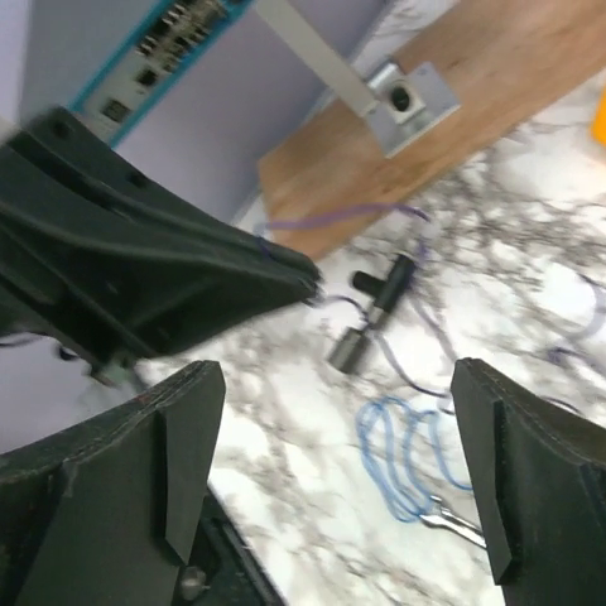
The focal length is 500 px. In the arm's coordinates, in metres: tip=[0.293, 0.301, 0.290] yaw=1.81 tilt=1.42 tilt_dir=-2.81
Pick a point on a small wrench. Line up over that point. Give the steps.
Small wrench: at (442, 516)
Where the gripper would land: (550, 494)
Error right in the picture ≈ -0.085 m
Error up in the picture ≈ -0.009 m
Picture right, in the arm's axes = (cos(yaw), sin(yaw)) = (cos(1.81), sin(1.81)) = (-0.237, 0.972)
Picture up, in the arm's axes = (-sin(yaw), cos(yaw)) = (-0.972, -0.237)
Move = error right × picture right + error up × picture up = -0.085 × (-0.237, 0.972) + (-0.009) × (-0.972, -0.237) = (0.029, -0.080) m
Goal = tip + move = (0.293, 0.301) + (0.029, -0.080) = (0.322, 0.221) m
Length of the move = √(0.029² + (-0.080)²) = 0.085 m
Lined up to begin with (within 0.02 m)? 0.085 ≥ 0.02, so no
